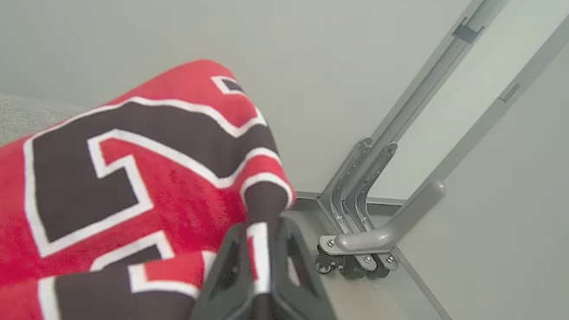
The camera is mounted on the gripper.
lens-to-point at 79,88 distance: 0.54 m
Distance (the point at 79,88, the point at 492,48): 0.64 m
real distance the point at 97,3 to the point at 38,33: 0.08 m
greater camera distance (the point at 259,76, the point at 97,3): the point at 259,76
